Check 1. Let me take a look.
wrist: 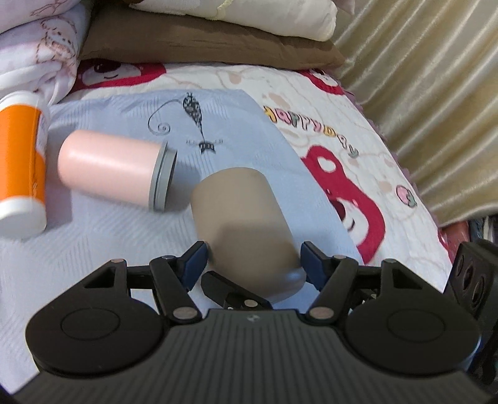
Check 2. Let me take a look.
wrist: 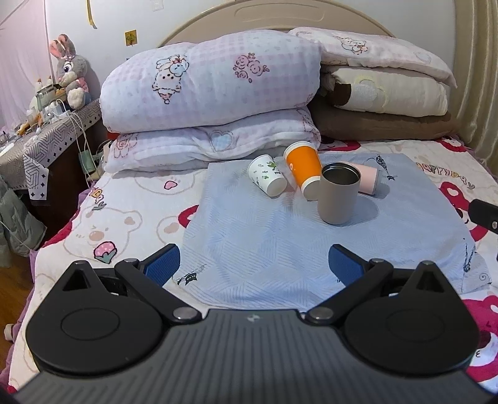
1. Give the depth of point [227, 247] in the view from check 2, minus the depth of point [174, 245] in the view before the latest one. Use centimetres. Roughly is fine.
21 cm.
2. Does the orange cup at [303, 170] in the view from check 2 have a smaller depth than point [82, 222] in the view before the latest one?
No.
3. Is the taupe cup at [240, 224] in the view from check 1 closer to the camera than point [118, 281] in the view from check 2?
No.
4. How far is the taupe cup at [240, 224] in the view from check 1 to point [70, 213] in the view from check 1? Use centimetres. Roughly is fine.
Around 17 cm.
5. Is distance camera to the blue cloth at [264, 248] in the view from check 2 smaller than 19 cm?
No.
